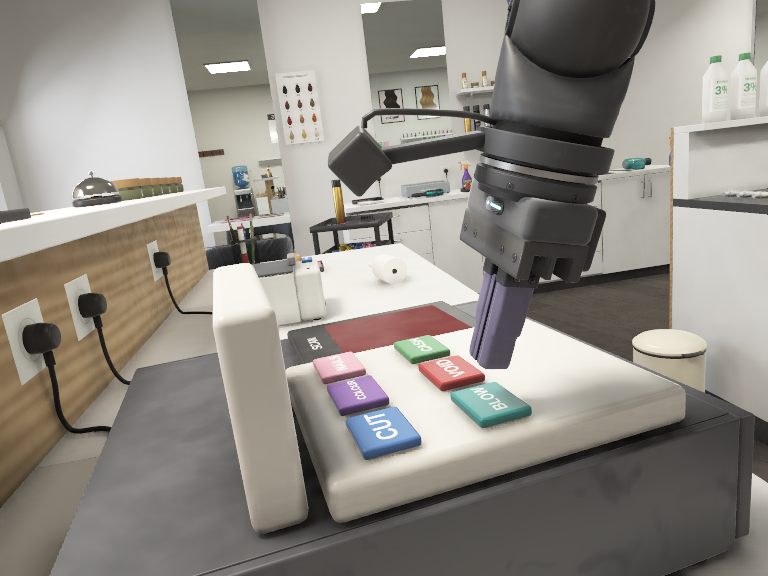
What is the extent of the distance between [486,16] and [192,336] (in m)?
4.025

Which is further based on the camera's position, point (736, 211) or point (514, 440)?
point (736, 211)

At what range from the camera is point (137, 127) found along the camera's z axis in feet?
12.914

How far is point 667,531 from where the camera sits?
1.096ft

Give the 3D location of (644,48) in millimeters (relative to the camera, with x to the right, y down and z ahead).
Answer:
(2161, -1987, 4435)

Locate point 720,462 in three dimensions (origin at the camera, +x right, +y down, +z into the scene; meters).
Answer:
(0.212, 0.110, 0.337)

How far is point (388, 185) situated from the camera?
4.324 meters

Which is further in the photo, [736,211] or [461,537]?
[736,211]

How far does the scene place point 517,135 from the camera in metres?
0.253

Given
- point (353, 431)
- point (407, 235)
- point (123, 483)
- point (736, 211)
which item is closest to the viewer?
point (353, 431)

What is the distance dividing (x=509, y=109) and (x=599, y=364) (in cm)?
20.5

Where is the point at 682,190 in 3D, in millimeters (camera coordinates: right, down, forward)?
(1201, -392, 2150)

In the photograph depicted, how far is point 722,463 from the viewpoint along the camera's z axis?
13.29 inches

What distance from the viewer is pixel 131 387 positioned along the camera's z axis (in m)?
0.511

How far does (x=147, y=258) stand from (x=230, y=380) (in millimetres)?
965

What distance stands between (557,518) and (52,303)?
65.3 centimetres

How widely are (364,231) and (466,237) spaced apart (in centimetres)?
354.2

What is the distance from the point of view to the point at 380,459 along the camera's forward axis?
0.949 feet

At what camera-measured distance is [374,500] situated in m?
0.279

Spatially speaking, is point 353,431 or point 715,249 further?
point 715,249

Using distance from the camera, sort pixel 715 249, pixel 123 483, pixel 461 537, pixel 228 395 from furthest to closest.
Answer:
pixel 715 249, pixel 123 483, pixel 461 537, pixel 228 395

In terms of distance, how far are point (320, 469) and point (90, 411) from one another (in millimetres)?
566

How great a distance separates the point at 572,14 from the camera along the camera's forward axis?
0.765 feet
